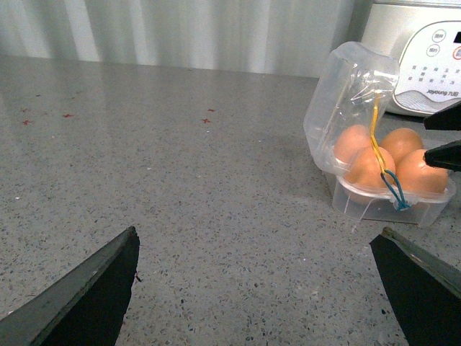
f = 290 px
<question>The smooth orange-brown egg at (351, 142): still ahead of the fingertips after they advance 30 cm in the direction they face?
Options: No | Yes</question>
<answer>No</answer>
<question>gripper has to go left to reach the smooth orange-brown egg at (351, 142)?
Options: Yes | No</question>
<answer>No</answer>
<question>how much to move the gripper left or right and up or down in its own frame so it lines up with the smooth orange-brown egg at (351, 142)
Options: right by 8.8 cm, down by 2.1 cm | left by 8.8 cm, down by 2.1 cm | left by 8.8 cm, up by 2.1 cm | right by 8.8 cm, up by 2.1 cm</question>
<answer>right by 8.8 cm, down by 2.1 cm</answer>
